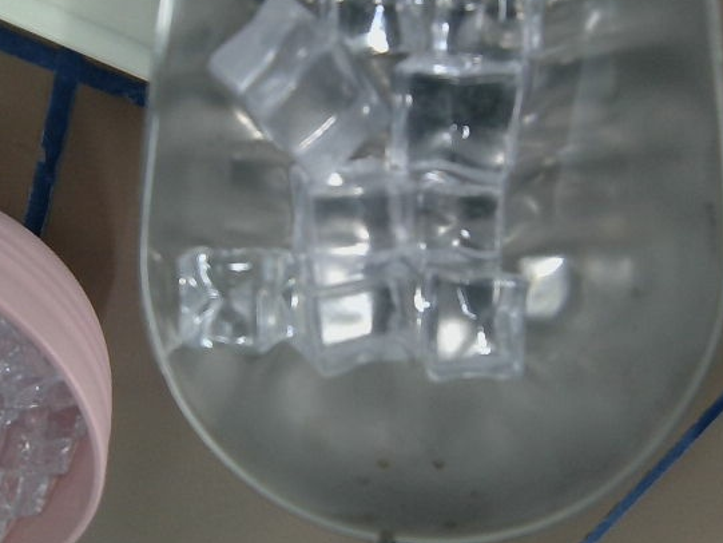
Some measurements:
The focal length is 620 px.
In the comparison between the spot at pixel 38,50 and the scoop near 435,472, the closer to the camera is the scoop near 435,472.
